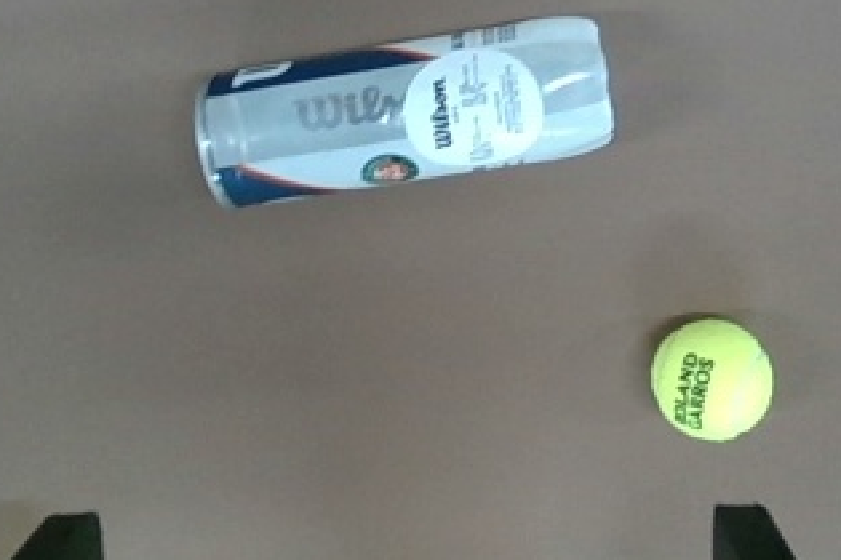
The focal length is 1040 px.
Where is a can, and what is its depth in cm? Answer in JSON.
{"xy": [463, 102], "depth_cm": 51.8}
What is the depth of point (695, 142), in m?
0.592
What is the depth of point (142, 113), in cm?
59.7
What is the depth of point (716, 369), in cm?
57.1
